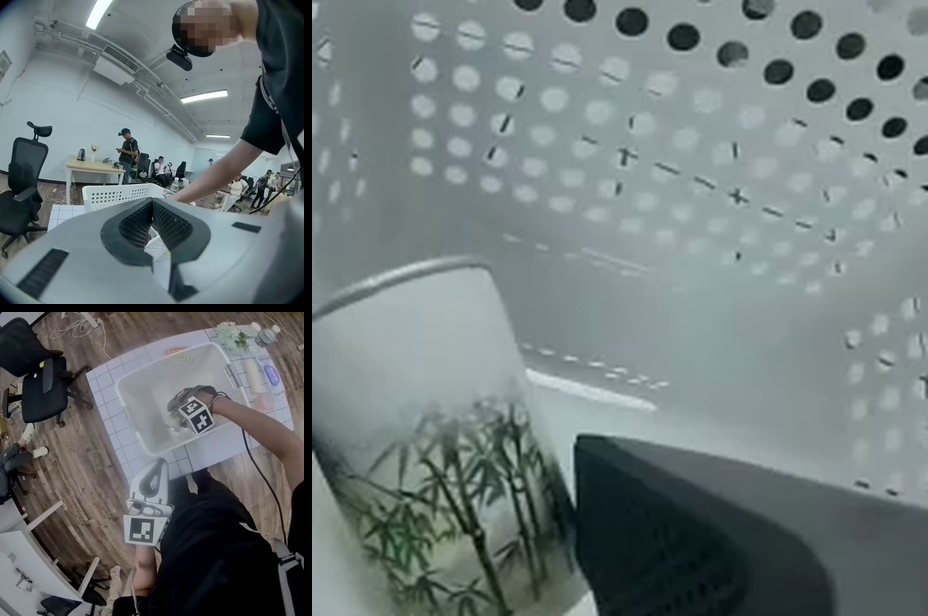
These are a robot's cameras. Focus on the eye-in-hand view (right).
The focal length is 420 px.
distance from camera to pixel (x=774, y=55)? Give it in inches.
about 4.8 inches

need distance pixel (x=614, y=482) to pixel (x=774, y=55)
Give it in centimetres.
about 12.2 centimetres

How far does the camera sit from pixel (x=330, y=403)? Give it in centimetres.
about 7.8 centimetres

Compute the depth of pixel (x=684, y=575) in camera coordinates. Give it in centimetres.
about 6.6 centimetres

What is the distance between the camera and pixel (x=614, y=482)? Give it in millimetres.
about 83 millimetres

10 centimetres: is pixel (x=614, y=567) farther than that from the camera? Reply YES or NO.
NO

